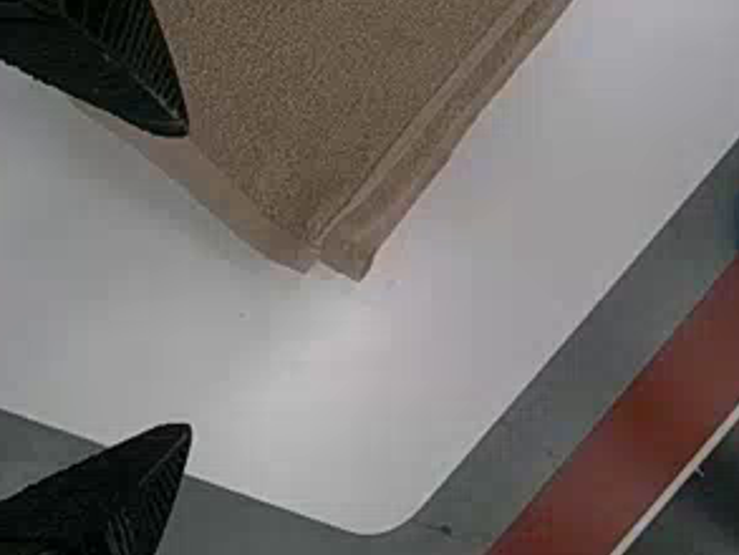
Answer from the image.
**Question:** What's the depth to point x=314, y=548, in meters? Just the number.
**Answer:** 1.606

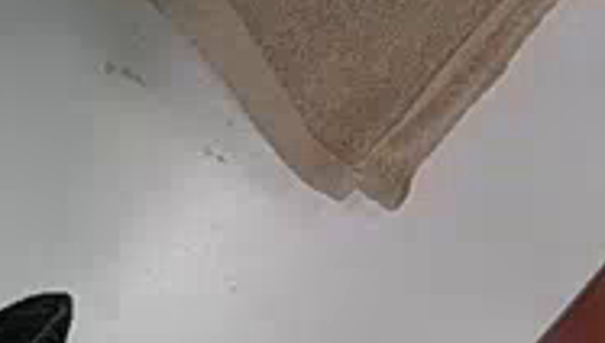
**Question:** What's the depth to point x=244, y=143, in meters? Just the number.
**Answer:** 0.270

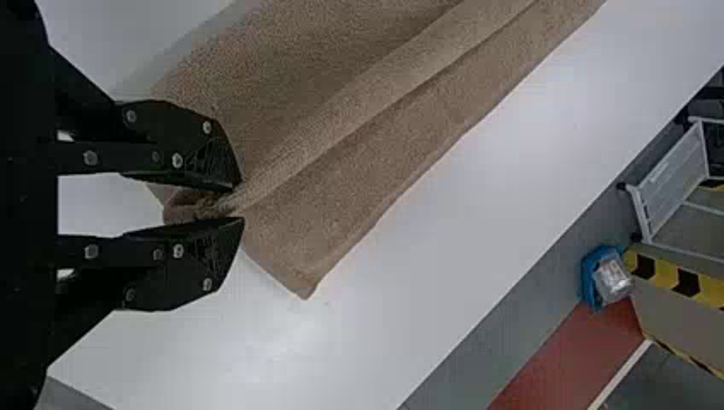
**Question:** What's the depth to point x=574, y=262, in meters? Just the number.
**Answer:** 1.879

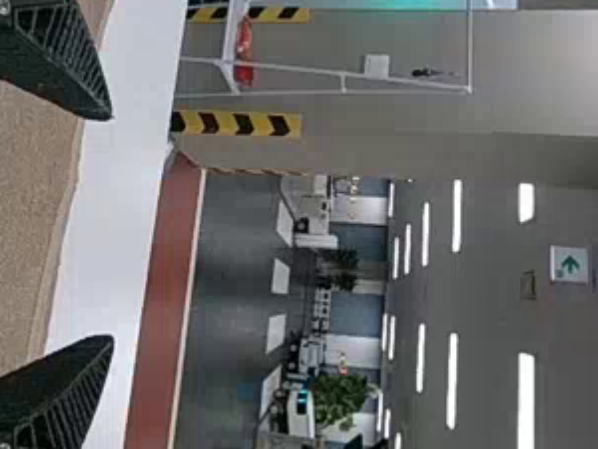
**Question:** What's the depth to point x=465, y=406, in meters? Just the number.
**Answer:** 5.539

